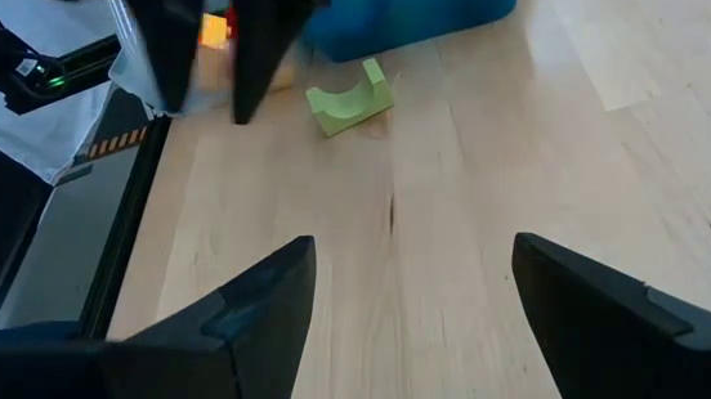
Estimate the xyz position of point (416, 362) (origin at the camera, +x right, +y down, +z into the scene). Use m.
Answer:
(0.033, 0.087, 0.224)

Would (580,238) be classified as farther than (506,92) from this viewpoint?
No

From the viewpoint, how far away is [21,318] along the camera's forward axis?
5.057 ft

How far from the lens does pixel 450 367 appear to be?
0.22 m

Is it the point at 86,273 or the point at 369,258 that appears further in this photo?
the point at 86,273

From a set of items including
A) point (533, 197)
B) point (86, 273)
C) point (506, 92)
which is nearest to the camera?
point (533, 197)

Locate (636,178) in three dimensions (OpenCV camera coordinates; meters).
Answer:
(0.157, -0.012, 0.226)

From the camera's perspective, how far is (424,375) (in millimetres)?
219

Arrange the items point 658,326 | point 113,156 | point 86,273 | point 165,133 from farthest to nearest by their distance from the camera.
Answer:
point 113,156, point 86,273, point 165,133, point 658,326

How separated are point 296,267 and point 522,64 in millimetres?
273

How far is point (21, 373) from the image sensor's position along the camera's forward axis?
37mm

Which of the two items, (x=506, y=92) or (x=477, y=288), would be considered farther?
(x=506, y=92)

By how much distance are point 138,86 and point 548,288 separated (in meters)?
0.42

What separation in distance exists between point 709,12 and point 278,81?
327 mm

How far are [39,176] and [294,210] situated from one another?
2058 millimetres

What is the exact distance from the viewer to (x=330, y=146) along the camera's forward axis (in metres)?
0.33

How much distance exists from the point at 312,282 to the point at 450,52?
0.28 m

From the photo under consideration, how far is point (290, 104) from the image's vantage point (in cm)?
37.7

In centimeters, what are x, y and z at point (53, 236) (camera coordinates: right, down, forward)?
(-122.1, 14.8, 173.5)

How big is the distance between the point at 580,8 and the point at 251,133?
0.29 meters

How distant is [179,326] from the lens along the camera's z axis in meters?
0.06

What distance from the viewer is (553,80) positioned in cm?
28.1

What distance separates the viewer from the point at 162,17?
0.21m
